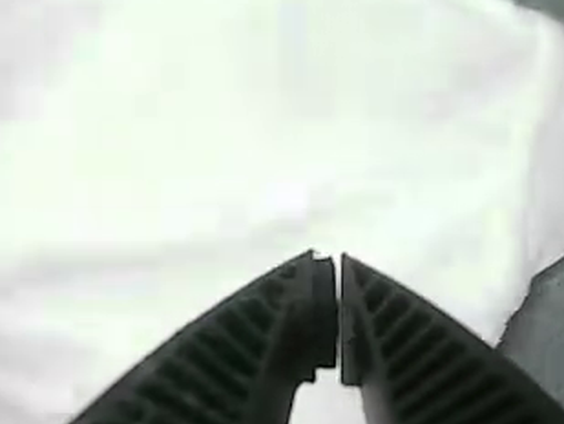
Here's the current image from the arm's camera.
Could you figure out which of the surface at <417, 379> and the surface at <292, 229> is farther away?

the surface at <292, 229>

Depth estimate for the white shirt at <84, 70>, please.

0.191m

How far apart are the white shirt at <84, 70> and the surface at <303, 103> in real space, point to point?

0.049m

